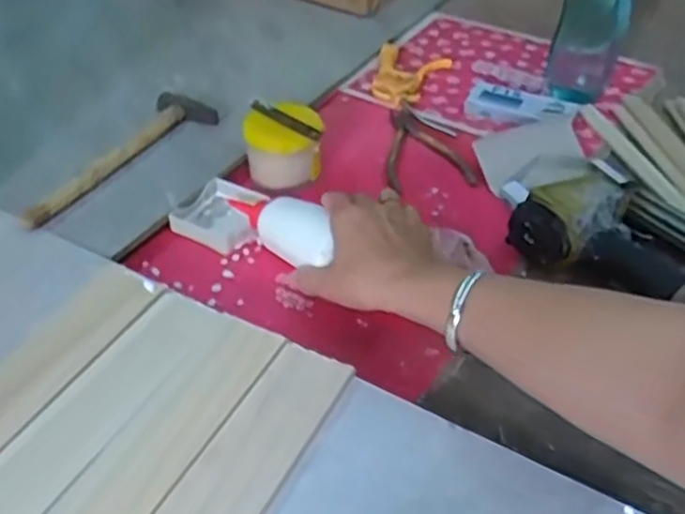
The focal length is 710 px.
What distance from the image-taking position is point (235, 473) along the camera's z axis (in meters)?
0.466

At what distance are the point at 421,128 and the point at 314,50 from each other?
263 millimetres

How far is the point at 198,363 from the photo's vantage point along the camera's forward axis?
521mm

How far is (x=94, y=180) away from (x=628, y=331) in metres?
0.520

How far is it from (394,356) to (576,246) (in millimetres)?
182

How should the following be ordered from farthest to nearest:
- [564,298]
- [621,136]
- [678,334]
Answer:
[621,136] → [564,298] → [678,334]

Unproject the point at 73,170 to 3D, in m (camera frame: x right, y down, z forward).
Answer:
(-0.267, -0.086, 0.702)

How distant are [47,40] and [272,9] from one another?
31.3 centimetres

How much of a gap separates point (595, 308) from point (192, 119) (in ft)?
1.728

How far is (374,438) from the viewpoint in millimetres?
486

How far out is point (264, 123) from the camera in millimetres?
715

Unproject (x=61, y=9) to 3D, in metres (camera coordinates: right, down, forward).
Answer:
(-0.410, -0.361, 1.032)

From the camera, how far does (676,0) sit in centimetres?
111.5

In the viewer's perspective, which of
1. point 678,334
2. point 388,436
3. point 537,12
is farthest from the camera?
point 537,12

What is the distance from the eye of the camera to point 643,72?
3.036 ft

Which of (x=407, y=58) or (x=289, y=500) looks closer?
(x=289, y=500)

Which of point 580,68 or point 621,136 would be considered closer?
point 621,136

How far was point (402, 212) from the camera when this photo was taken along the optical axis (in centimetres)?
57.9

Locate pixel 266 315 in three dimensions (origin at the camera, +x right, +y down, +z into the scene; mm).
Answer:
(-65, 50, 604)

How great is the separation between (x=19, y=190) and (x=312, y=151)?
0.289m

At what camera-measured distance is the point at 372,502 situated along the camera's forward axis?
0.455 meters

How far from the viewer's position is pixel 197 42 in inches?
37.24

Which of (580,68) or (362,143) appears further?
(580,68)
